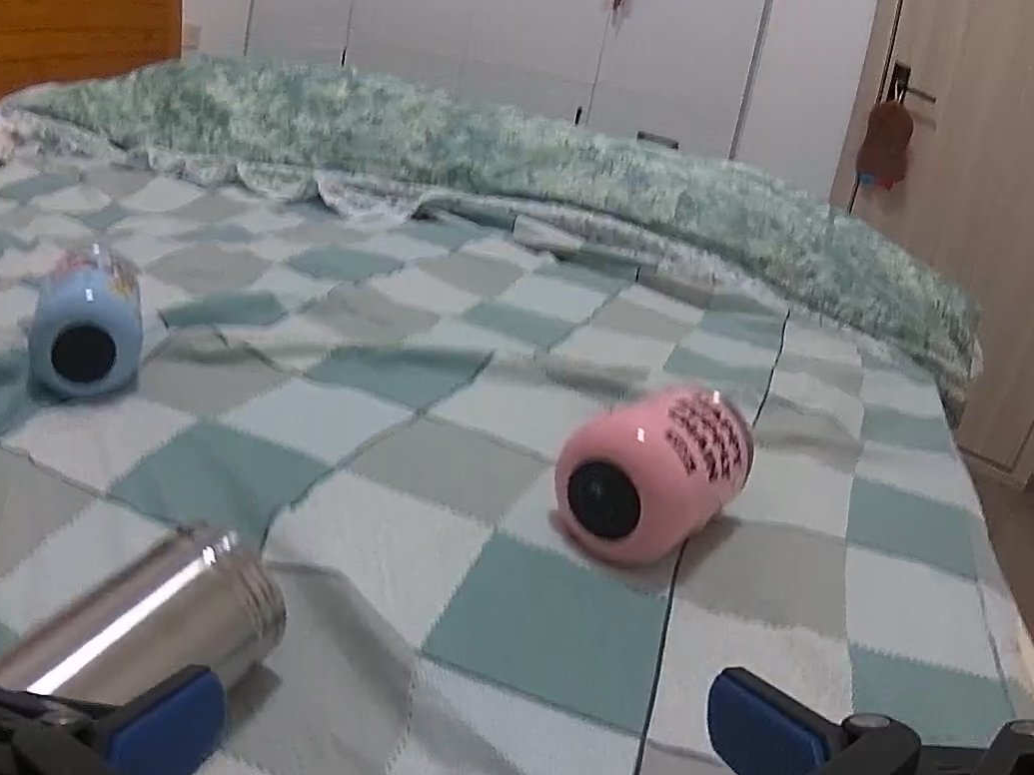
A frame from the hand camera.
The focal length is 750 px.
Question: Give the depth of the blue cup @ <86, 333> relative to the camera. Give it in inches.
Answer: approximately 17.0 in

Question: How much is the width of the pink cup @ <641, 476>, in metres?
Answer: approximately 0.078 m

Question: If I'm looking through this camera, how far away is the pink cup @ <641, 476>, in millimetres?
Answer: approximately 368 mm

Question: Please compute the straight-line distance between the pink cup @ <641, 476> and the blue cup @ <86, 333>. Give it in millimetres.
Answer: approximately 355 mm

